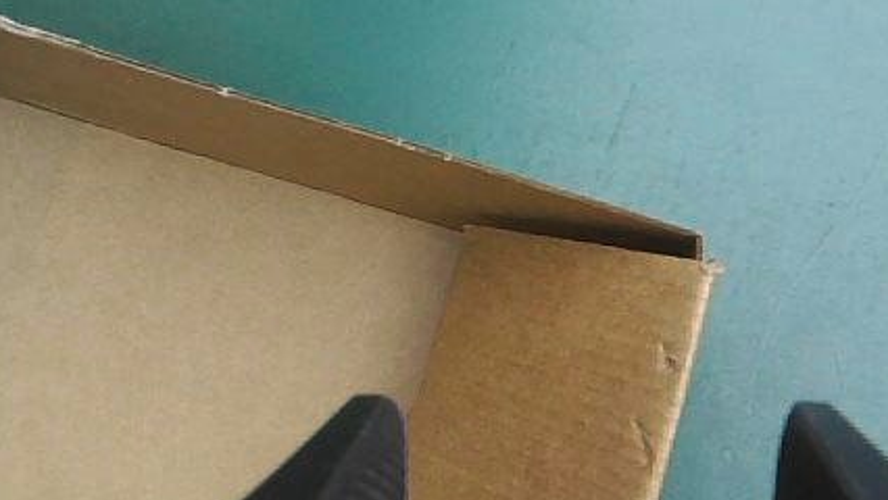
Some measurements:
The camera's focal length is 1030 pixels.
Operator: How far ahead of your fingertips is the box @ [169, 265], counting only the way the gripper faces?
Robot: 22.2 cm in the pointing direction.
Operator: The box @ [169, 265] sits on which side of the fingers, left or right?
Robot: Easy: left.
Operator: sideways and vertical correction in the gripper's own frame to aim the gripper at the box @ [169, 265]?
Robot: You'd move 14.2 cm left and 7.3 cm down.
